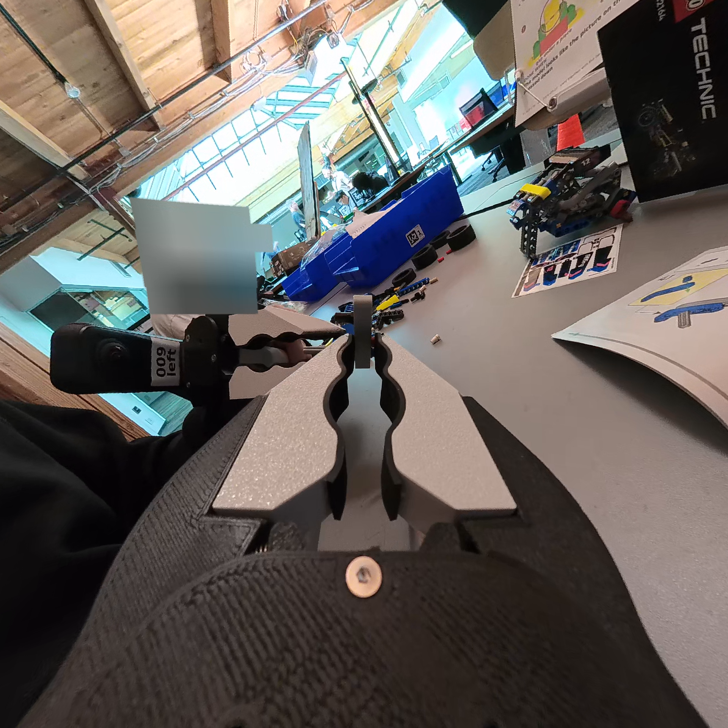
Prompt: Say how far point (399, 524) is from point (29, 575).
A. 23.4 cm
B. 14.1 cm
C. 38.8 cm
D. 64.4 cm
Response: A.

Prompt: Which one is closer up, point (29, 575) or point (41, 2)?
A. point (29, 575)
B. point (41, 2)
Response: A.

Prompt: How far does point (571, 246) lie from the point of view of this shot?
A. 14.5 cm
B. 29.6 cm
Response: B.

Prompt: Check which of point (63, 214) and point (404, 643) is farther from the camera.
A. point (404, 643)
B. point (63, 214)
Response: B.

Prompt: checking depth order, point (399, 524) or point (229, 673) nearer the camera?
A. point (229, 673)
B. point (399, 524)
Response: A.

